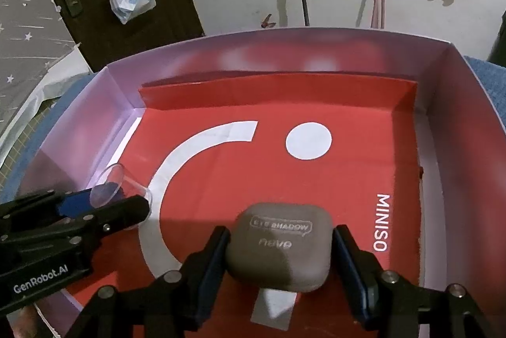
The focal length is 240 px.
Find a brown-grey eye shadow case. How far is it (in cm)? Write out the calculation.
Pixel: (281, 247)
Opposite edges: (229, 242), (331, 251)
Size in pixels = sqrt((331 - 229)**2 + (251 - 242)**2) = 102 px
Real size ~ 4.7 cm
Distance = focal length * real size / size in pixels = 240 * 4.7 / 102 = 11.1 cm
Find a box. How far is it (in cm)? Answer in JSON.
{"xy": [475, 141], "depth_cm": 9.2}
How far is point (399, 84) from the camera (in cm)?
14.8
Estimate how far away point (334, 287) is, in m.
0.112
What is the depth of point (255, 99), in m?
0.191
